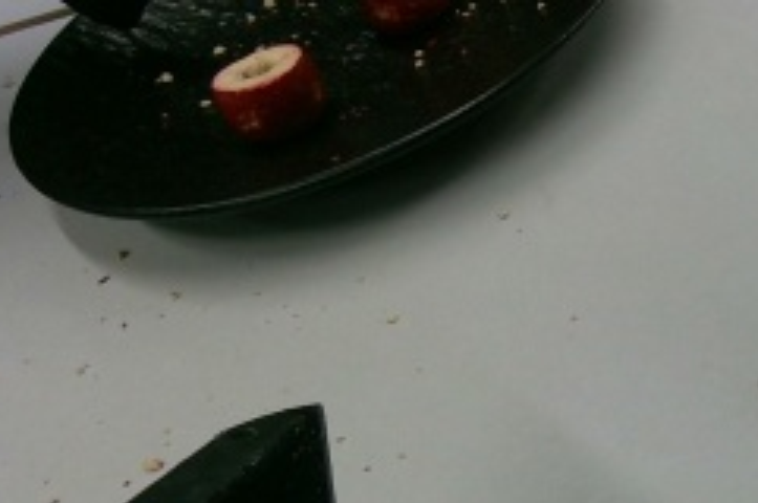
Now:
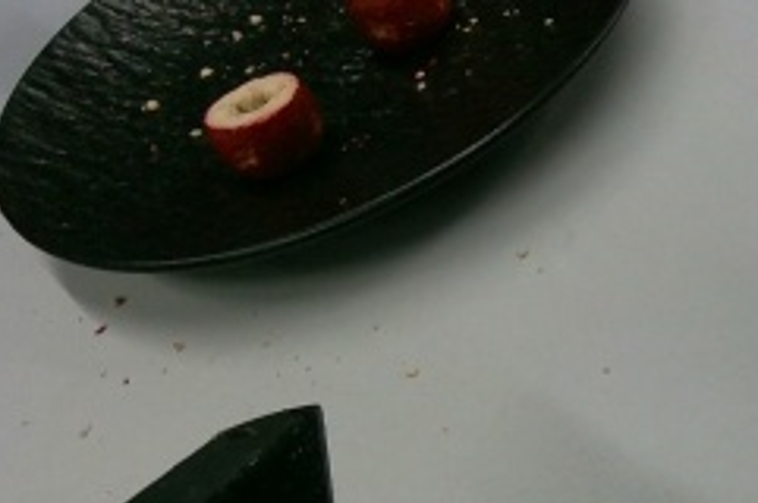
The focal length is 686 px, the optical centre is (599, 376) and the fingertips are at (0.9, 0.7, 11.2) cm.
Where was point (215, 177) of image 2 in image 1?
[220, 142]
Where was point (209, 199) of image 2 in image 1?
[212, 160]
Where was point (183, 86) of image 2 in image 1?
[197, 62]
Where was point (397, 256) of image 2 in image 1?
[387, 216]
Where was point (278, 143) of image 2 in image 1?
[279, 107]
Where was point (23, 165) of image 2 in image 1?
[43, 128]
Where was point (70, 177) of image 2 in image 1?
[85, 139]
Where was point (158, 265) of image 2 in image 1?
[160, 212]
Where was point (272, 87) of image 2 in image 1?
[276, 56]
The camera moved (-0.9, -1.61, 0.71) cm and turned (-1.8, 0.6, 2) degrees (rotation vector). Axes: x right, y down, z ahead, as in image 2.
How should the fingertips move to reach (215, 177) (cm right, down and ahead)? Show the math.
In image 1: (220, 142)
Lens distortion: small
Without the rotation = (220, 142) rotated by (1.8, -0.6, -2) degrees = (198, 130)
Parallax in y = 130 − 177 = -47 px
Pixels from centre = 130 − 376 = -246 px
Depth = (focal length × move down − pixels from centre × move ahead) / parallax = (686 × (-1.61) − (-246) × 0.71) / (-47) = (-1104.46 − (-174.66)) / (-47) = -929.8 / (-47) = 19.8 cm
Right of the camera = (x − centre x) × depth / focal length = (215 − 599) × 19.8 / 686 = -11.1 cm
Down from the camera = (y − centre y) × depth / focal length = (177 − 376) × 19.8 / 686 = -5.7 cm
From the fingertips = (right, down, depth) − fingertips = (-11.1, -5.7, 19.8) − (0.9, 0.7, 11.2) = (-12.0, -6.4, 8.6) cm
Between the fingers? no
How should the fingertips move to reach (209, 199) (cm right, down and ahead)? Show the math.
In image 1: (212, 160)
Lens distortion: small
Without the rotation = (212, 160) rotated by (1.8, -0.6, -2) degrees = (191, 149)
Parallax in y = 149 − 199 = -50 px
Pixels from centre = 149 − 376 = -227 px
Depth = (focal length × move down − pixels from centre × move ahead) / parallax = (686 × (-1.61) − (-227) × 0.71) / (-50) = (-1104.46 − (-161.17)) / (-50) = -943.29 / (-50) = 18.9 cm
Right of the camera = (x − centre x) × depth / focal length = (209 − 599) × 18.9 / 686 = -10.7 cm
Down from the camera = (y − centre y) × depth / focal length = (199 − 376) × 18.9 / 686 = -4.9 cm
From the fingertips = (right, down, depth) − fingertips = (-10.7, -4.9, 18.9) − (0.9, 0.7, 11.2) = (-11.6, -5.6, 7.7) cm
Between the fingers? no
